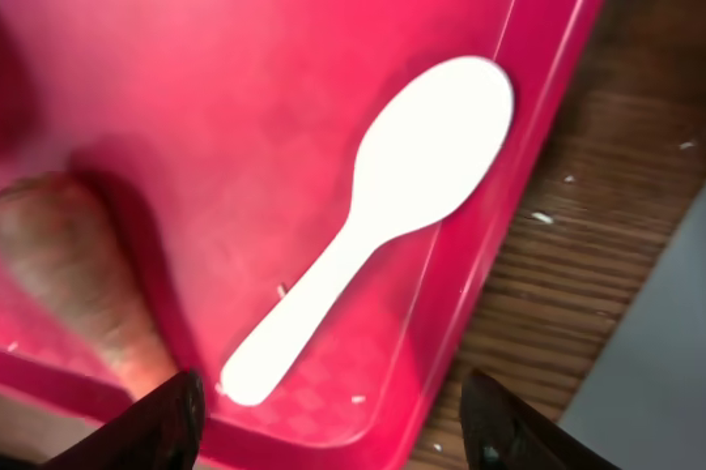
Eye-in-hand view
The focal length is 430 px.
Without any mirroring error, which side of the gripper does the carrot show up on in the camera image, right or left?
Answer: left
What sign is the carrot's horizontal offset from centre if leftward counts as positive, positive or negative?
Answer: positive
